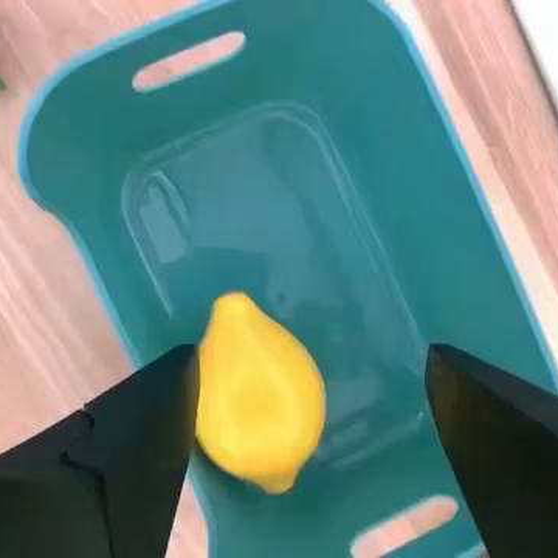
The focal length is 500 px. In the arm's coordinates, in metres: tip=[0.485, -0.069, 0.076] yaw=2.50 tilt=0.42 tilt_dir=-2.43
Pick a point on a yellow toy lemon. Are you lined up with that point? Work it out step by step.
Yellow toy lemon: at (262, 400)
Spot straight below the gripper: (295, 357)
Error right in the image: about -0.010 m
Error up in the image: about -0.012 m
Image right, in the arm's axes = (cos(yaw), sin(yaw)) = (cos(2.50), sin(2.50)) = (-0.801, 0.598)
Image up, in the arm's axes = (-sin(yaw), cos(yaw)) = (-0.598, -0.801)
Move = error right * image right + error up * image up = -0.010 * (-0.801, 0.598) + (-0.012) * (-0.598, -0.801) = (0.015, 0.004) m
Target = tip + move = (0.485, -0.069) + (0.015, 0.004) = (0.500, -0.065) m
Distance to move = sqrt(0.015^2 + 0.004^2) = 0.016 m
Lined up (within 0.02 m)? 0.016 < 0.02, so yes
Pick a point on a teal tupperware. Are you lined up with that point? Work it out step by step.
Teal tupperware: at (265, 179)
Spot straight below the gripper: (295, 357)
Error right in the image: about -0.006 m
Error up in the image: about 0.060 m
Image right, in the arm's axes = (cos(yaw), sin(yaw)) = (cos(2.50), sin(2.50)) = (-0.801, 0.598)
Image up, in the arm's axes = (-sin(yaw), cos(yaw)) = (-0.598, -0.801)
Move = error right * image right + error up * image up = -0.006 * (-0.801, 0.598) + 0.060 * (-0.598, -0.801) = (-0.031, -0.052) m
Target = tip + move = (0.485, -0.069) + (-0.031, -0.052) = (0.454, -0.121) m
Distance to move = sqrt((-0.031)^2 + (-0.052)^2) = 0.061 m
Lined up (within 0.02 m)? 0.061 >= 0.02, so no
